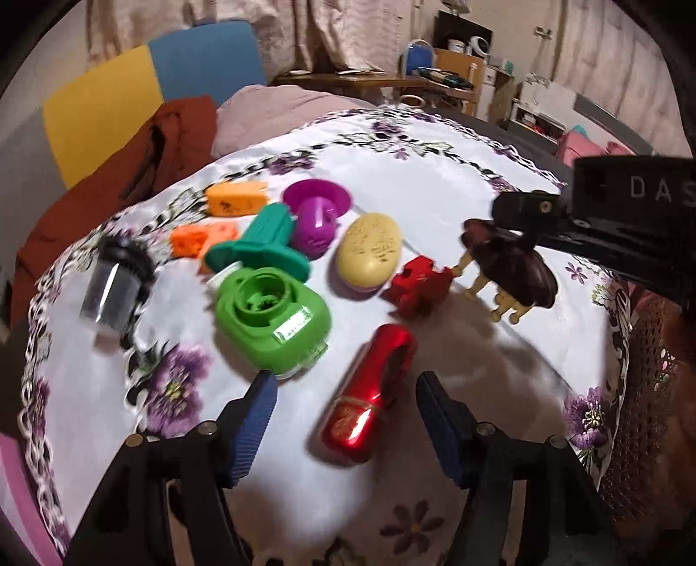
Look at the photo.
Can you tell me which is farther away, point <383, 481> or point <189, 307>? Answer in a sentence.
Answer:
Point <189, 307> is further away.
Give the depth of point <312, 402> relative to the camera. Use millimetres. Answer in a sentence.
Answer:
Point <312, 402> sits about 135 mm away.
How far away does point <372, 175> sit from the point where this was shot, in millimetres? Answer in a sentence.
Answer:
It's about 283 mm away.
